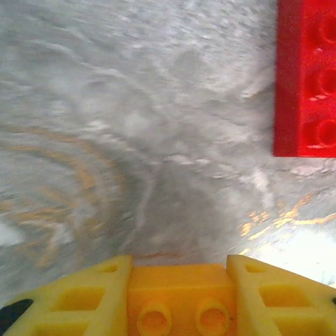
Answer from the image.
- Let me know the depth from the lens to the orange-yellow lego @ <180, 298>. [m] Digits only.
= 0.074
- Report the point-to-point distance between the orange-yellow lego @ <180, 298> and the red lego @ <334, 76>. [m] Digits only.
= 0.083
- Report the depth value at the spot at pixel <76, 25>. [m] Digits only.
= 0.100
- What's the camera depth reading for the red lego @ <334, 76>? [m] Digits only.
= 0.087
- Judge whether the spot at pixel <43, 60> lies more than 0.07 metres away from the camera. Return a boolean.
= true
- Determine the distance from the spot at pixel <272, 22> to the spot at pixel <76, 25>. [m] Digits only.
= 0.074
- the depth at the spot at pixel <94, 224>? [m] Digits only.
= 0.104
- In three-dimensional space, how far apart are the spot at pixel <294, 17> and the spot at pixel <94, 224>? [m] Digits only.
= 0.102
